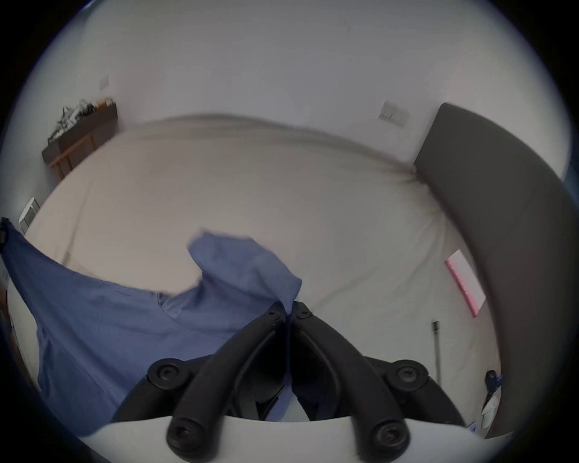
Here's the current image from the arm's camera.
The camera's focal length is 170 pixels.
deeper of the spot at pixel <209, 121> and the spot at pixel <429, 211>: the spot at pixel <209, 121>
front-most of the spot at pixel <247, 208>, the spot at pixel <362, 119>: the spot at pixel <247, 208>
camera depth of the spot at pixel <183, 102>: 28.3 inches
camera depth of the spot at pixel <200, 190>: 14.6 inches
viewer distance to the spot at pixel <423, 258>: 14.0 inches
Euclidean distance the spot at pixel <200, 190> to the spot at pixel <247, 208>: 5.4 inches
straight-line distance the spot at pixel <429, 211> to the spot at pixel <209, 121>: 44.3 inches
